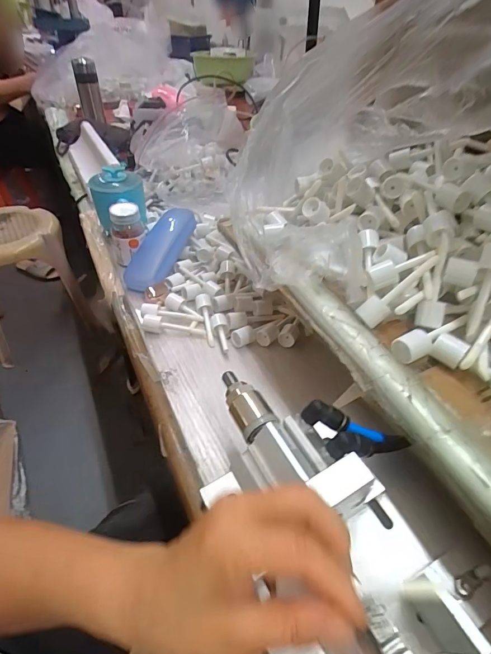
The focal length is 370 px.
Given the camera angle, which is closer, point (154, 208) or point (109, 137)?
point (154, 208)

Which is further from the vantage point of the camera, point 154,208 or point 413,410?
point 154,208

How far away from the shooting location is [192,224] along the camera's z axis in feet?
1.850

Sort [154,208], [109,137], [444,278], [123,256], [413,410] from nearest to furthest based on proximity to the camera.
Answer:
[413,410] < [444,278] < [123,256] < [154,208] < [109,137]

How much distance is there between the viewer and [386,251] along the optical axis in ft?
1.032

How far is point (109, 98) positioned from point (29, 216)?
2.253 ft

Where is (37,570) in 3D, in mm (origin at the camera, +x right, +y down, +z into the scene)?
(-118, 138, 208)

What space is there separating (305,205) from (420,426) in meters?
0.233

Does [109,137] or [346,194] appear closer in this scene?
[346,194]

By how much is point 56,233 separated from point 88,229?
786 millimetres

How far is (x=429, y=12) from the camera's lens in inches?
10.02

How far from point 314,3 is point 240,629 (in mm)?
1540

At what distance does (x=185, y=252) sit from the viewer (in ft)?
1.841

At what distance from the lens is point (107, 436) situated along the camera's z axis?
1164 mm

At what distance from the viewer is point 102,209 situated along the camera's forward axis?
0.539m

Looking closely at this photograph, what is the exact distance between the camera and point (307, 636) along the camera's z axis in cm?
15.1

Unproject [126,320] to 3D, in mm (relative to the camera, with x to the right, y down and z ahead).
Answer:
(-147, -9, 455)

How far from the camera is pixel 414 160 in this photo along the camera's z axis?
40.0 cm

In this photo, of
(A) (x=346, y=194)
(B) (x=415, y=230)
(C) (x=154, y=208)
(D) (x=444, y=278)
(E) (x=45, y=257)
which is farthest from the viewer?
(E) (x=45, y=257)

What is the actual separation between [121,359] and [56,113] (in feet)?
3.257

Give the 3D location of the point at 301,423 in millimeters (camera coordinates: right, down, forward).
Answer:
(39, 67, 254)

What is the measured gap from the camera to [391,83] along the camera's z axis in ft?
1.000

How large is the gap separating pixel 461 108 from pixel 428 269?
0.114 metres
